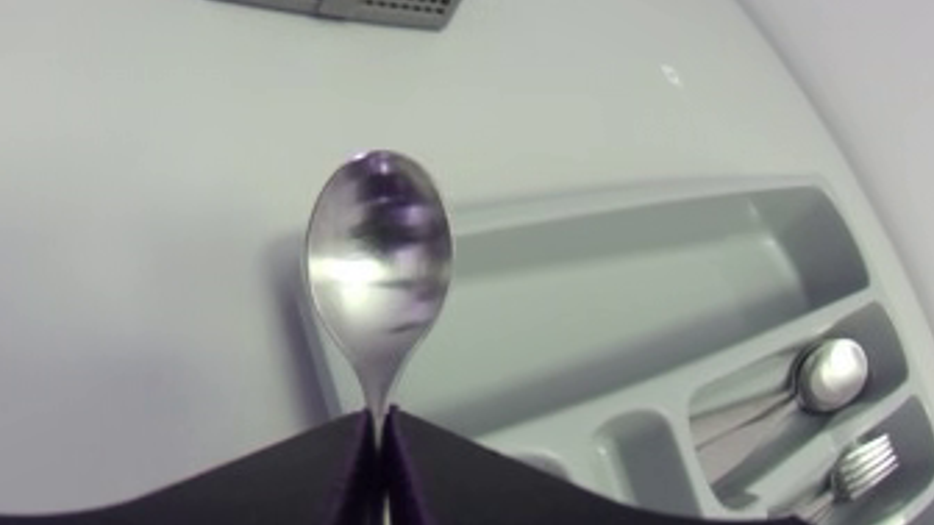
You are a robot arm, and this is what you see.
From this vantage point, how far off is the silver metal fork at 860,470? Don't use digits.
Twenty-nine centimetres
